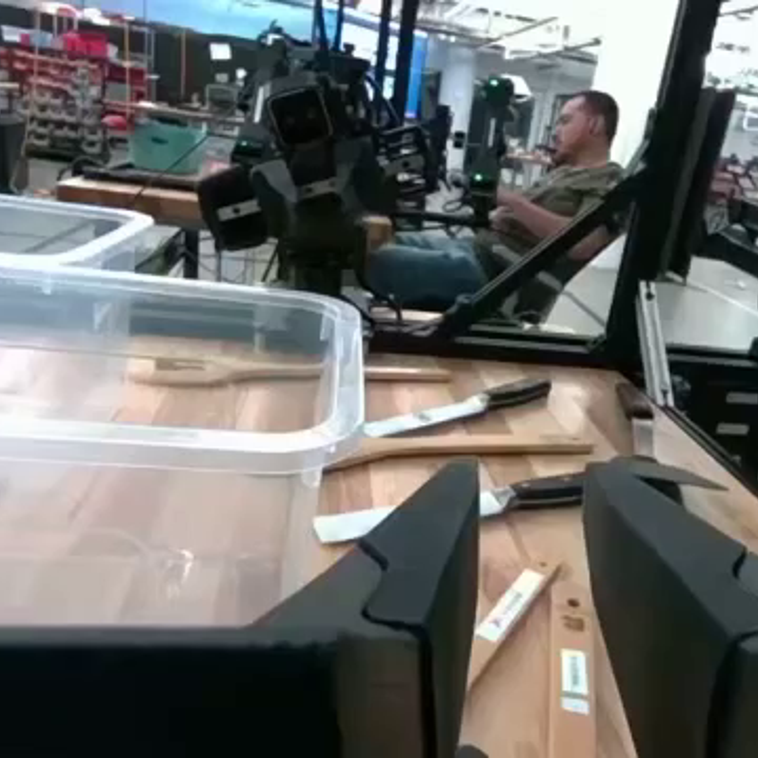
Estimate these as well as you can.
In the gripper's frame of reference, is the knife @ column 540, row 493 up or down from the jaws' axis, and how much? down: 0.197 m
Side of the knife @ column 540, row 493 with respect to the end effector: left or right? right
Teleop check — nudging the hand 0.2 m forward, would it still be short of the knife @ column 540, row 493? yes
